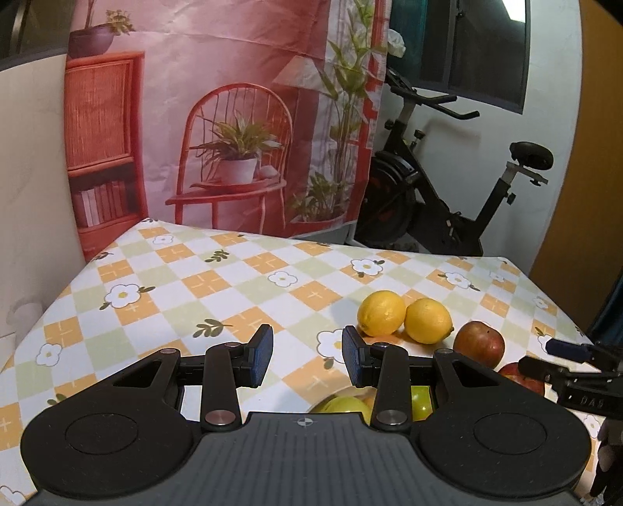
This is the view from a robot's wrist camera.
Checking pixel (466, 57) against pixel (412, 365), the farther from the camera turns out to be pixel (466, 57).
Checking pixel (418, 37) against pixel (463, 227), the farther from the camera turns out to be pixel (418, 37).
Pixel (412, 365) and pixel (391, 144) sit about 145 centimetres from each other.
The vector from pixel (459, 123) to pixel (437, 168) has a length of 29 centimetres.
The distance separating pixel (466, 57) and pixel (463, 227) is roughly 105 centimetres.
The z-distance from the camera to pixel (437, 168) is 145 centimetres.
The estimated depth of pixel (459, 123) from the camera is 128 centimetres.
